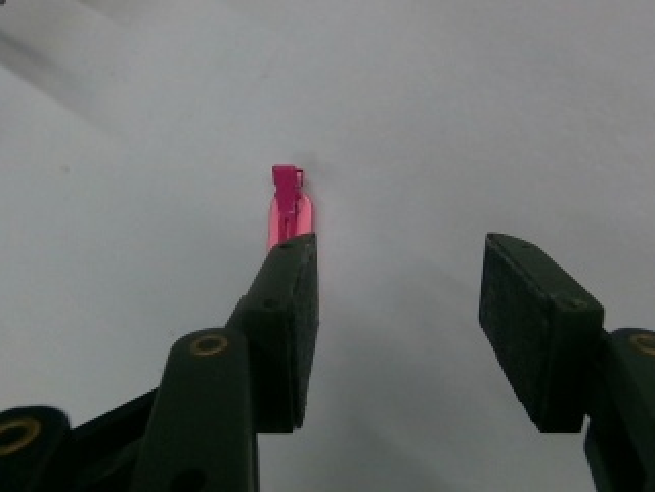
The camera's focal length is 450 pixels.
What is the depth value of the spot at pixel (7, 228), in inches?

Close to 7.1 inches.

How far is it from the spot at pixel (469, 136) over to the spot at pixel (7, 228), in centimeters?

It's about 17.5 centimeters.

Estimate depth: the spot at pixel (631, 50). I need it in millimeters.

Around 136 millimeters.

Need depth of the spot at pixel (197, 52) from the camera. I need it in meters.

Looks like 0.170 meters.

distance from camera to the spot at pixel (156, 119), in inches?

Somewhere near 6.7 inches.

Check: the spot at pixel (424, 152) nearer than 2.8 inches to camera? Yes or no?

No.

